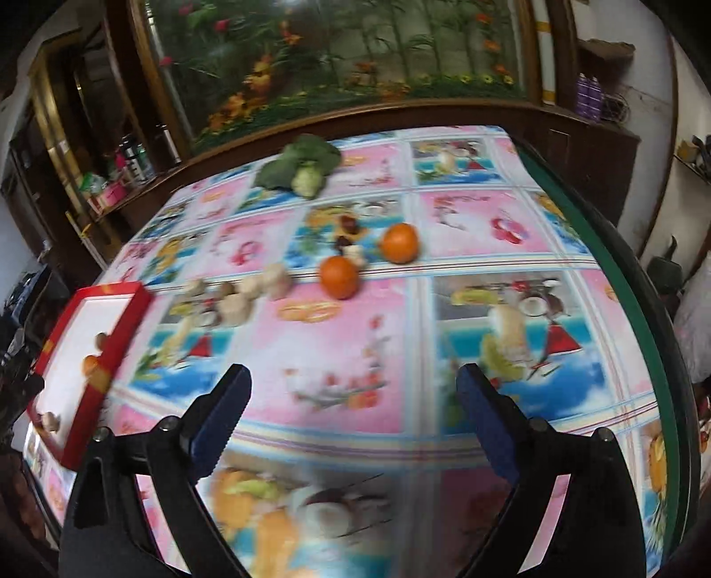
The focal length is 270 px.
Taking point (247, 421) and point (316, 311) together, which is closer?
point (247, 421)

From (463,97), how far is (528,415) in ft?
4.036

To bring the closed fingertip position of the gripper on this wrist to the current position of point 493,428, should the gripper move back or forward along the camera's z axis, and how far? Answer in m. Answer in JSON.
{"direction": "back", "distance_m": 0.056}

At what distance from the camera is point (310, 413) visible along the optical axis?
0.158 metres

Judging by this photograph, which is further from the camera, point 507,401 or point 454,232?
point 454,232

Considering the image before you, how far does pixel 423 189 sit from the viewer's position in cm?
32.0

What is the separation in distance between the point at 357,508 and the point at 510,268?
0.209 m

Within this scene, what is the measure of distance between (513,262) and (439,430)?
155 mm

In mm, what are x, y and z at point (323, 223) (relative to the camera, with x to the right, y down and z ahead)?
(-33, -80, 307)

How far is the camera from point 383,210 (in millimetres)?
302

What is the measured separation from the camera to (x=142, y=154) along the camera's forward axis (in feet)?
3.825

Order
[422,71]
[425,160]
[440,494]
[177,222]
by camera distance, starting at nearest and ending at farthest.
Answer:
[440,494] < [425,160] < [177,222] < [422,71]

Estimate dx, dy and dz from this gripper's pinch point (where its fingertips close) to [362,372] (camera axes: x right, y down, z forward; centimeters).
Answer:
(0.5, 1.4, 4.3)

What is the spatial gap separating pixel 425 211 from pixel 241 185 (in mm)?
357

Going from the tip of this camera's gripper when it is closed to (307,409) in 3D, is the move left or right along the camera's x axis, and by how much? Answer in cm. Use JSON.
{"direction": "left", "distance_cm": 2.9}

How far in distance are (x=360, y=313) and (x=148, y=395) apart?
0.687 feet

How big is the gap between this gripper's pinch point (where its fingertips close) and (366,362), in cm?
4.9

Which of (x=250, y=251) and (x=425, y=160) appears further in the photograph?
(x=425, y=160)

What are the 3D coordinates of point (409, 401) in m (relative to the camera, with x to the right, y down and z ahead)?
(0.034, 0.064, 0.152)

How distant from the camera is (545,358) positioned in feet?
0.474

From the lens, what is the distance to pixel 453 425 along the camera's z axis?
0.135 metres

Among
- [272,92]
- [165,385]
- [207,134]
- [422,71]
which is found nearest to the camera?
[165,385]

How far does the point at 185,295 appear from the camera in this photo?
274 mm

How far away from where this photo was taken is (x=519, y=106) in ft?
2.604

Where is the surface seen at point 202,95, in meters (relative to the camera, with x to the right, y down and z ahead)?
(-0.763, -1.007, 0.964)

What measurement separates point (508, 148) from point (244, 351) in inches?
17.89

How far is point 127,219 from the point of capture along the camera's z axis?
4.141 ft
